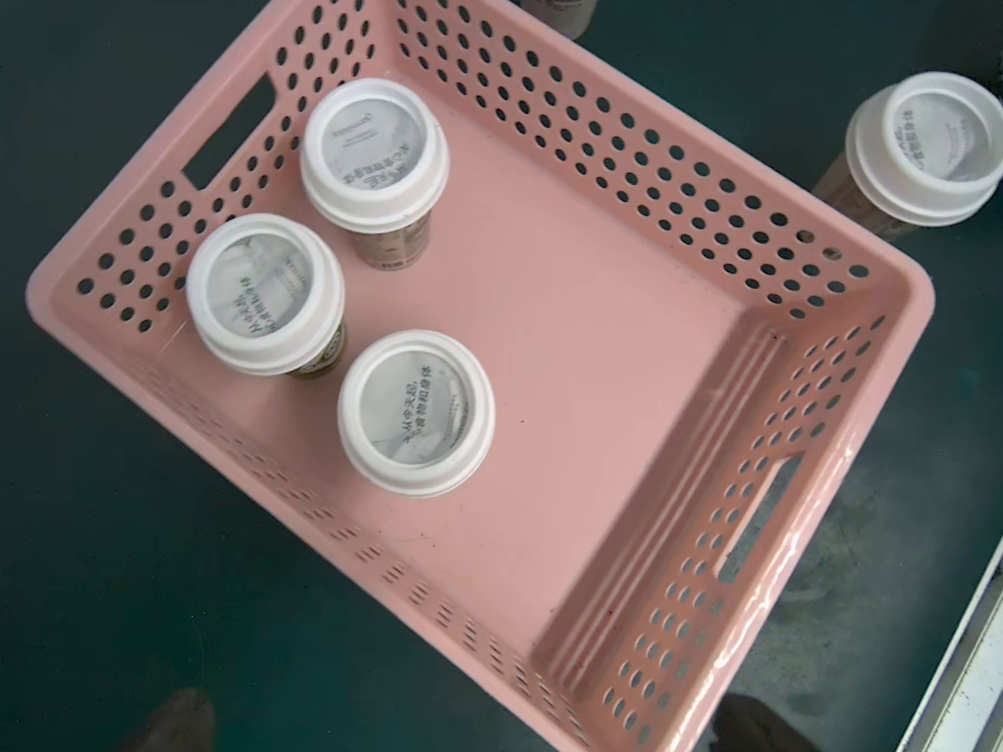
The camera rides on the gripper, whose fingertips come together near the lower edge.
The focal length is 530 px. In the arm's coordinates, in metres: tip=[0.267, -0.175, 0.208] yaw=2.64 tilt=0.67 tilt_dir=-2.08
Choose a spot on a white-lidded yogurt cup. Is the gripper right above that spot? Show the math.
White-lidded yogurt cup: at (418, 391)
Spot straight below the gripper: (464, 612)
Gap right in the picture: about -0.020 m
Gap up in the picture: about 0.093 m
Picture right, in the arm's axes = (cos(yaw), sin(yaw)) = (cos(2.64), sin(2.64)) = (-0.877, 0.481)
Picture up, in the arm's axes = (-sin(yaw), cos(yaw)) = (-0.481, -0.877)
Move = gap right * picture right + gap up * picture up = -0.020 * (-0.877, 0.481) + 0.093 * (-0.481, -0.877) = (-0.027, -0.091) m
Goal = tip + move = (0.267, -0.175) + (-0.027, -0.091) = (0.240, -0.266) m
Length of the move = sqrt((-0.027)^2 + (-0.091)^2) = 0.095 m
Lined up (within 0.02 m)? 0.095 >= 0.02, so no
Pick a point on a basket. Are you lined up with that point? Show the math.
Basket: at (688, 323)
Spot straight below the gripper: (464, 612)
Gap right in the picture: about 0.133 m
Gap up in the picture: about 0.150 m
Picture right, in the arm's axes = (cos(yaw), sin(yaw)) = (cos(2.64), sin(2.64)) = (-0.877, 0.481)
Picture up, in the arm's axes = (-sin(yaw), cos(yaw)) = (-0.481, -0.877)
Move = gap right * picture right + gap up * picture up = 0.133 * (-0.877, 0.481) + 0.150 * (-0.481, -0.877) = (-0.189, -0.068) m
Goal = tip + move = (0.267, -0.175) + (-0.189, -0.068) = (0.078, -0.243) m
Length of the move = sqrt((-0.189)^2 + (-0.068)^2) = 0.201 m
Lined up (within 0.02 m)? 0.201 >= 0.02, so no
